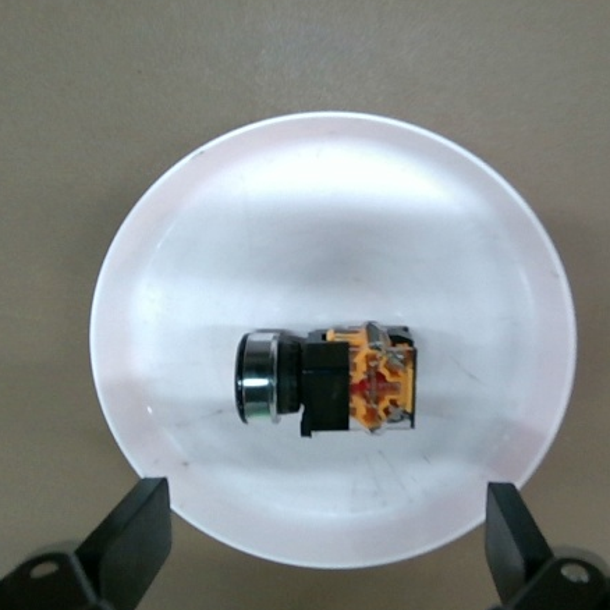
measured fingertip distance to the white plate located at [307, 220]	10 cm
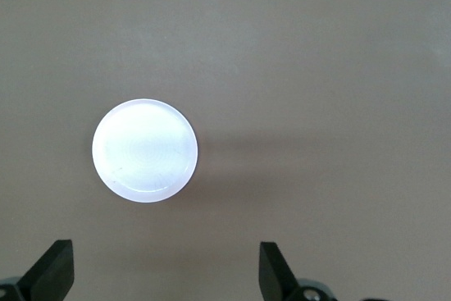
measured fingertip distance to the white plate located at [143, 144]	42 cm
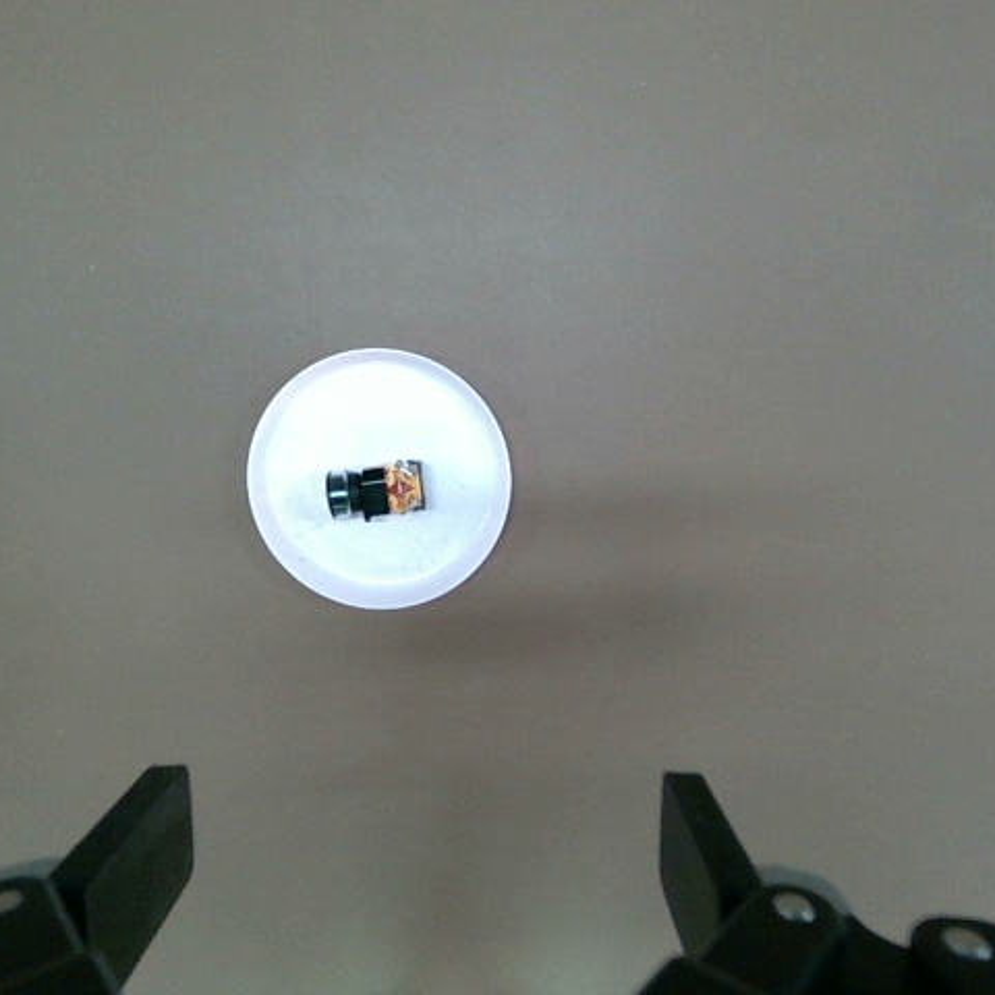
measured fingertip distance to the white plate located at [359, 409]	43 cm
